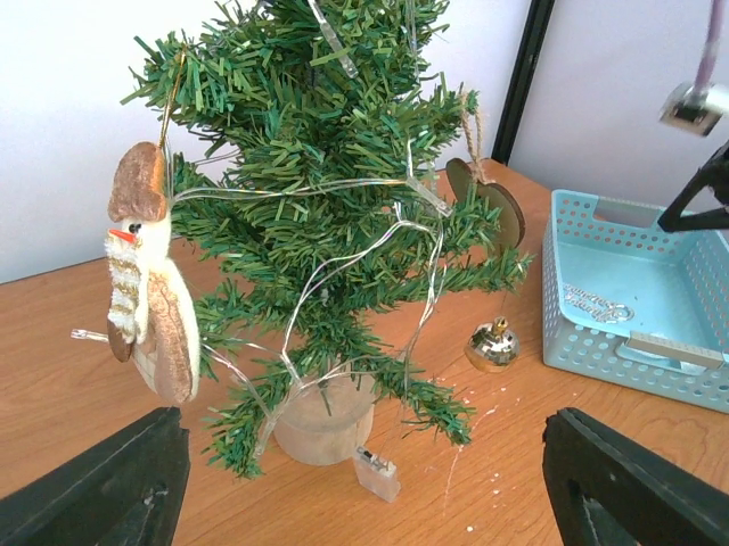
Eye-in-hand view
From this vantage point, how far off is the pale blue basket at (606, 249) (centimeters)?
Roughly 66.9 centimeters from the viewpoint.
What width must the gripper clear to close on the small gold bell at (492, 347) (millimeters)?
I'd say 38 millimeters.
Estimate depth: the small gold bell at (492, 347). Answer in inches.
That's 12.6 inches.
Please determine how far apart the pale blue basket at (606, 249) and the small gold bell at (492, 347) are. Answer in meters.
Around 0.454 meters, point to point.
